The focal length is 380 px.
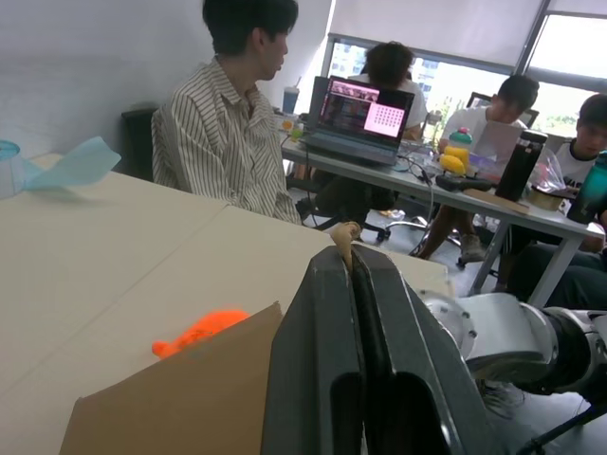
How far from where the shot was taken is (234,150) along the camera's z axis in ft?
3.175

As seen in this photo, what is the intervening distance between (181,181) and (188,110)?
17.2 centimetres

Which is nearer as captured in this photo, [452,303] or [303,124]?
[452,303]

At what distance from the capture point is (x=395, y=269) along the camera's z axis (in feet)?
0.260

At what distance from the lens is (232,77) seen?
3.037ft

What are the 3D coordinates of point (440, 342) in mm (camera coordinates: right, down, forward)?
(23, 19, 64)

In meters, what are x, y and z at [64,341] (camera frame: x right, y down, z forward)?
(-0.231, 0.108, 0.356)

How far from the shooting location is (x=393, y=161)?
113.7 centimetres

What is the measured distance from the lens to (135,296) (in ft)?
1.438

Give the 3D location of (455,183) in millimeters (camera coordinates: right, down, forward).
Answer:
(425, -131, 1043)

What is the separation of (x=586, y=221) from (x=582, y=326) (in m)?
0.947

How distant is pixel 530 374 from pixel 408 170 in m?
0.954

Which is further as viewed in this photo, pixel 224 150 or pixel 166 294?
pixel 224 150

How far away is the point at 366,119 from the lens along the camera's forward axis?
1.214 m

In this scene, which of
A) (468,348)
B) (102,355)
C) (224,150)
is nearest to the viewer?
(468,348)

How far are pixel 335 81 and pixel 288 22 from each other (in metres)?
0.330

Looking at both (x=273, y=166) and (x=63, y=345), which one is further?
(x=273, y=166)

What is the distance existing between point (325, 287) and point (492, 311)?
0.243 meters

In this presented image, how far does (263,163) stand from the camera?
1.072m

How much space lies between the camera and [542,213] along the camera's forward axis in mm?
1058

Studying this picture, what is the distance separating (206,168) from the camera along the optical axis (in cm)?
93.5

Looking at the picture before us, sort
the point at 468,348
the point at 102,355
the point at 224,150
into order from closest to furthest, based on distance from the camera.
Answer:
the point at 468,348 → the point at 102,355 → the point at 224,150

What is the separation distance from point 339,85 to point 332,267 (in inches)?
47.95
